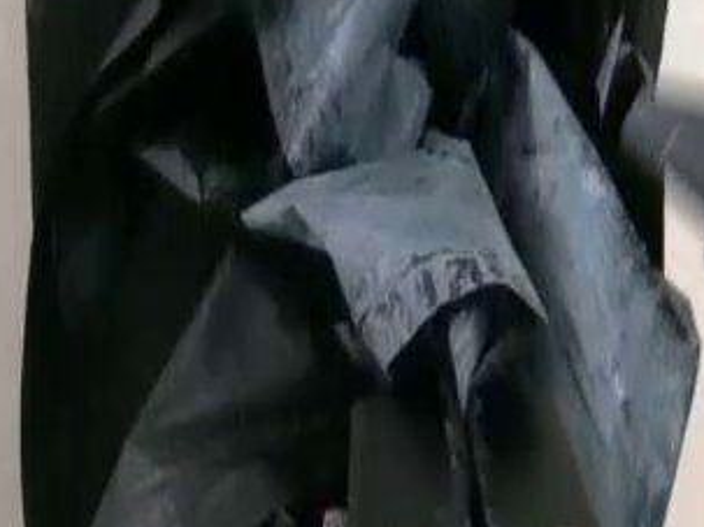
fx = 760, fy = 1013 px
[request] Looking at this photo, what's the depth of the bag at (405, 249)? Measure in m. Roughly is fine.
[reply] 0.12 m
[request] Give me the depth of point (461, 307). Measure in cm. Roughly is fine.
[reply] 12 cm
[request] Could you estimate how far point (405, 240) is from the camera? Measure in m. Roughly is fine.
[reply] 0.12 m
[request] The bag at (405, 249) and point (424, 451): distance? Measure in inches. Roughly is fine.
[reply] 1 in
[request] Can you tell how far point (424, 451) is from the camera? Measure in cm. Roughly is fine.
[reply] 11 cm
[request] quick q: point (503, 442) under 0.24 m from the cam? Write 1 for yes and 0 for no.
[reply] 1
